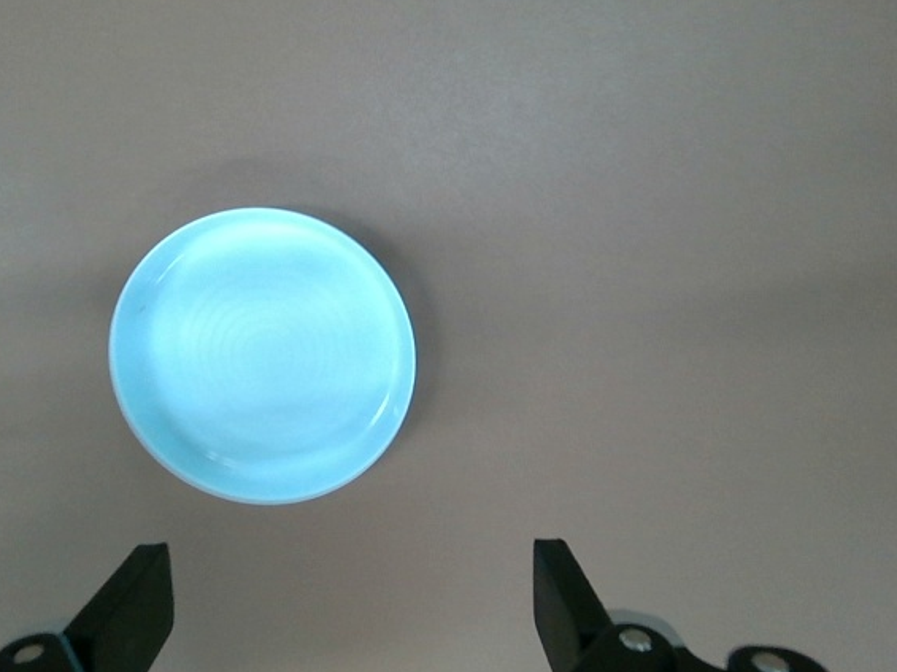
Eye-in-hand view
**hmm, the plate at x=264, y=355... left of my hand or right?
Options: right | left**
left

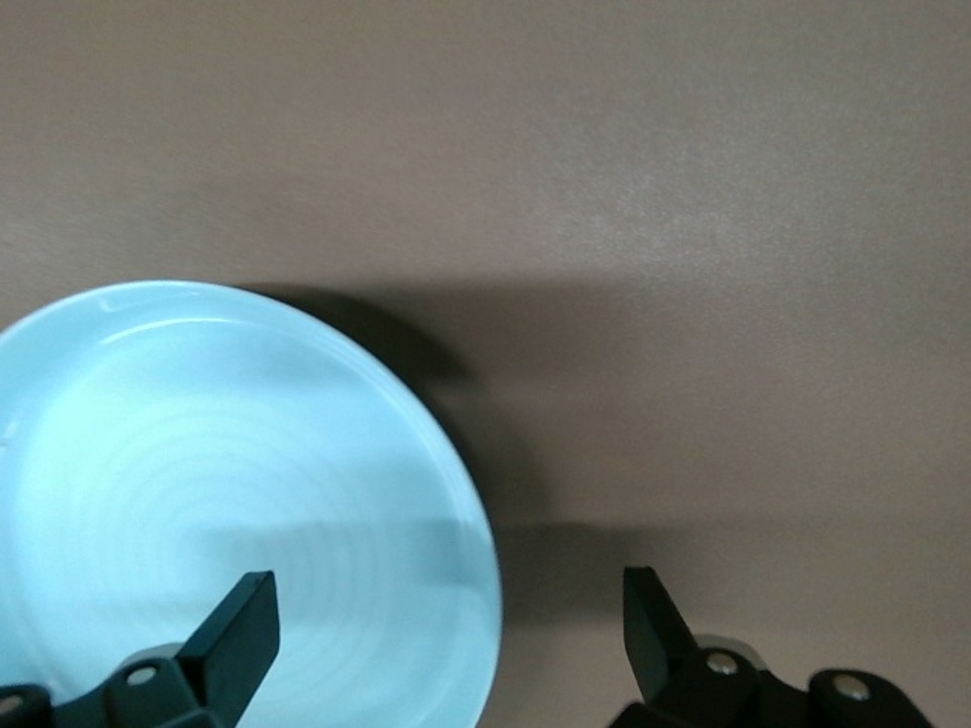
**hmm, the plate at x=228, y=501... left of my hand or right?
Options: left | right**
left

